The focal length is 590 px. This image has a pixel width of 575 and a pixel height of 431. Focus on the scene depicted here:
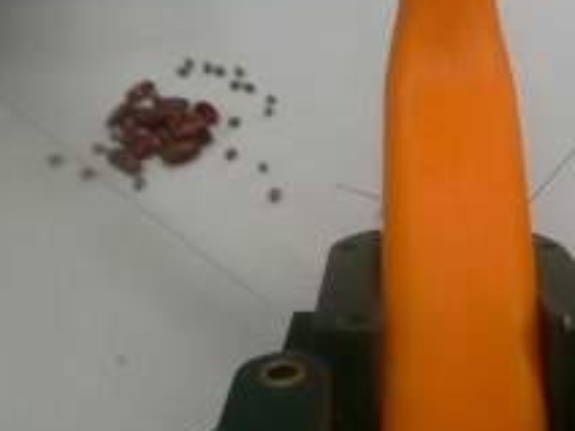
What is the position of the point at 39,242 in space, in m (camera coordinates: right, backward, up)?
(-0.094, -0.246, -0.011)

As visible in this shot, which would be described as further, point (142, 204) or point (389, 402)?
point (142, 204)

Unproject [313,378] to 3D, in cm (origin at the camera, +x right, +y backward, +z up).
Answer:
(0.3, -7.1, -2.0)

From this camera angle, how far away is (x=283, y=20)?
32.1 cm

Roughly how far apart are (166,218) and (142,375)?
0.066 metres

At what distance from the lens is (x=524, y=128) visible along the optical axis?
0.861 feet

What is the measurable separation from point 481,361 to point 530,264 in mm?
18

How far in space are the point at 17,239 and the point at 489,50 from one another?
20.3cm

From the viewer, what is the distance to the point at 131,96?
0.290 meters

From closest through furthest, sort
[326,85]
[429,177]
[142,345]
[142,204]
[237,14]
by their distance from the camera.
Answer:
[429,177] → [142,345] → [142,204] → [326,85] → [237,14]

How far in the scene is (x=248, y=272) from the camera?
0.229 m

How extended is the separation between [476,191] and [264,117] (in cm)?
19.5

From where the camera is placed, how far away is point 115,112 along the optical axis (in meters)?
0.282

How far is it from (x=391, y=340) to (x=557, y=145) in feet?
0.687

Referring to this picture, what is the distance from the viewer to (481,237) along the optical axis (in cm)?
8.7

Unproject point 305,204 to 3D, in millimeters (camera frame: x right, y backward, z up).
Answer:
(8, -245, 4)

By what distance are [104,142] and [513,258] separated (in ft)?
0.741

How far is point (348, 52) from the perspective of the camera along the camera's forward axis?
30.2 centimetres

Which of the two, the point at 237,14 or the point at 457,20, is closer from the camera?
the point at 457,20

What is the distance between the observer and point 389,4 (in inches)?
12.83

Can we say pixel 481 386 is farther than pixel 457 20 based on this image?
No

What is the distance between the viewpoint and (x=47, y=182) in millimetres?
265

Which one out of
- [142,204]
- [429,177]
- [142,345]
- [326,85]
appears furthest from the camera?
[326,85]
